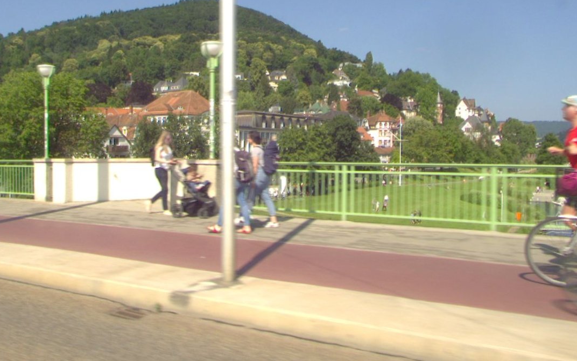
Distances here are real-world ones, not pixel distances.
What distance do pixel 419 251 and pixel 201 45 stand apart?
620 cm

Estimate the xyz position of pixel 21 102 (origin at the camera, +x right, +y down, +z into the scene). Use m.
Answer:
(-23.69, -6.60, 44.17)

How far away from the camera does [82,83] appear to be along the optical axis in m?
53.2

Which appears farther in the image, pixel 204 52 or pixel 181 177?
pixel 204 52

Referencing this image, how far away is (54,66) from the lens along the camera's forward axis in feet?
43.3

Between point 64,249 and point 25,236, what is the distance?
147cm

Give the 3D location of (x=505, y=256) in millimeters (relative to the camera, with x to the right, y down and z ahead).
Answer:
(2732, 925, 7197)

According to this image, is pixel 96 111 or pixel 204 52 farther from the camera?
pixel 96 111

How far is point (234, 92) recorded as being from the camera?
5551 millimetres

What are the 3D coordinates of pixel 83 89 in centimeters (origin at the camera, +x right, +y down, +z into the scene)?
(-2129, -904, 5227)

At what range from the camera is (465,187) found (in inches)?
351

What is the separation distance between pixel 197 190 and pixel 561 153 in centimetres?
626

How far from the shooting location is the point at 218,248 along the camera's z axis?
7392 millimetres

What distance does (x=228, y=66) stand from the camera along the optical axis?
5.49m

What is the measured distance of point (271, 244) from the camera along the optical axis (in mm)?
7752

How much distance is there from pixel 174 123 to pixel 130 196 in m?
53.5

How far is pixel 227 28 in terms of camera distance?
549 cm

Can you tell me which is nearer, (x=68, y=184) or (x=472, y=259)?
(x=472, y=259)

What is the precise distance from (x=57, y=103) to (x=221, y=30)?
152ft

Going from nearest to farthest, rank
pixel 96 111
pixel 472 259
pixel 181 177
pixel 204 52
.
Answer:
pixel 472 259 → pixel 181 177 → pixel 204 52 → pixel 96 111

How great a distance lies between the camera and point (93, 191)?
1328 centimetres

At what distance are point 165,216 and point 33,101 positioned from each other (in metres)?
41.0

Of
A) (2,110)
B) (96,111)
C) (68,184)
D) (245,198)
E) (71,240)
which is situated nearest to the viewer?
(71,240)
